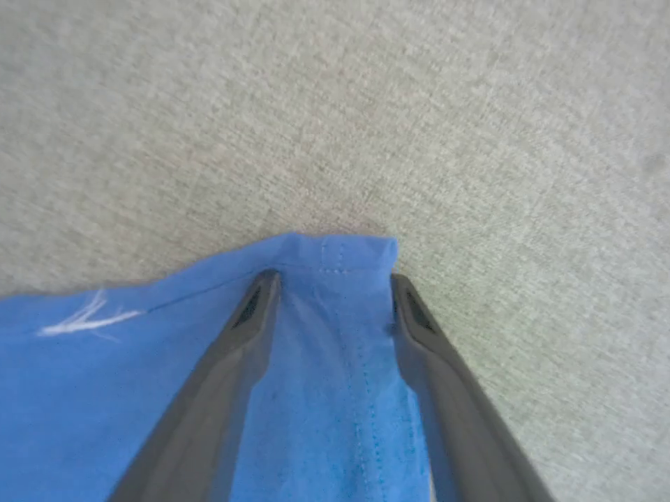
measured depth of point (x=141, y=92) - 0.084 meters
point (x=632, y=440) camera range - 0.124 meters
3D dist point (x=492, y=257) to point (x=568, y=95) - 0.053 meters
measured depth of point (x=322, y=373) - 0.103 meters
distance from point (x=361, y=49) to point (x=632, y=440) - 0.161 meters
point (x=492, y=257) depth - 0.105 meters
